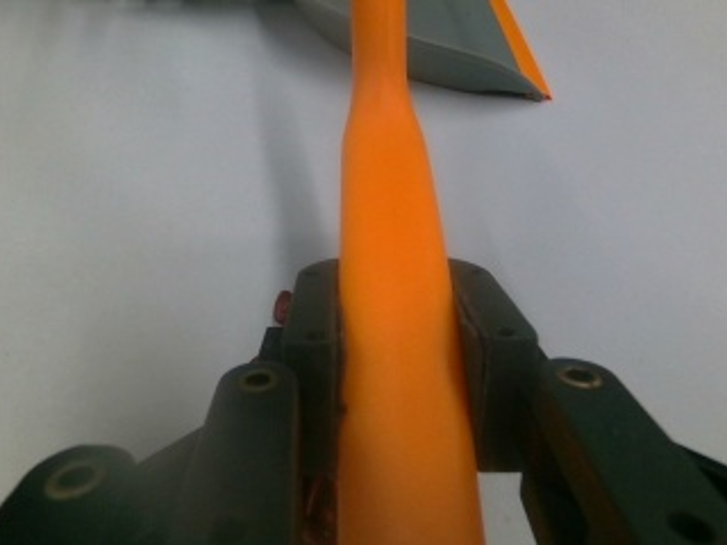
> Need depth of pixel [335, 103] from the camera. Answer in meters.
0.244 meters
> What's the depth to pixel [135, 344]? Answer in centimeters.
15.7 centimeters
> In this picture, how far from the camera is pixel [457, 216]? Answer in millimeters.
205 millimeters
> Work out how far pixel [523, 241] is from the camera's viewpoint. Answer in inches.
7.9 inches
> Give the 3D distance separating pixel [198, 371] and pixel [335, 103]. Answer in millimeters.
151 millimeters
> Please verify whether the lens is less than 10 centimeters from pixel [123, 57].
no
